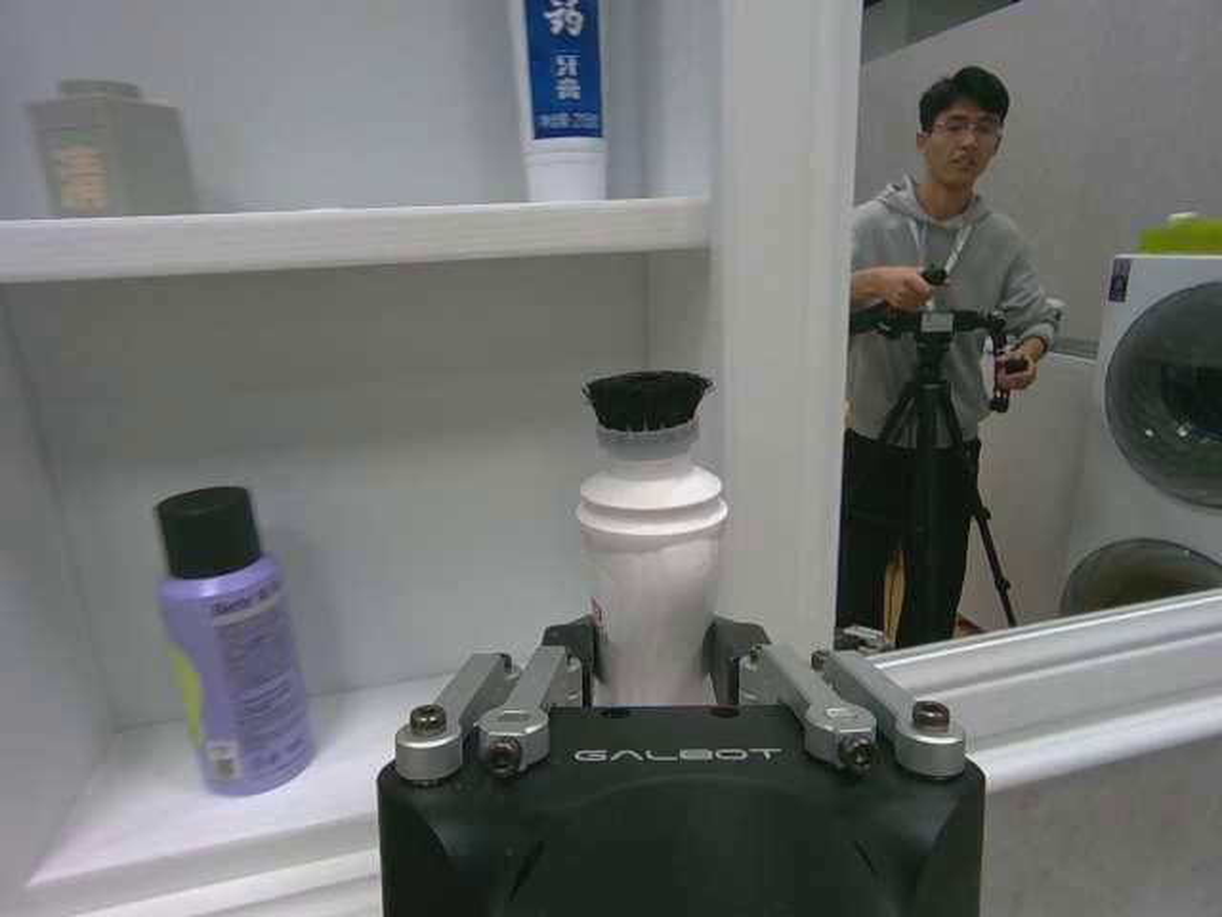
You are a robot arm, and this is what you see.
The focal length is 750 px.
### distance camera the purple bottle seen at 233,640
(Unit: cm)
Around 28.5 cm

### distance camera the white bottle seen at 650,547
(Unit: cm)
Around 19.0 cm

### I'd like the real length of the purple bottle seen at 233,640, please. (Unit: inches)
Around 4.9 in

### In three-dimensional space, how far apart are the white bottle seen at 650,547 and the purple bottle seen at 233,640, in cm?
Around 18.6 cm

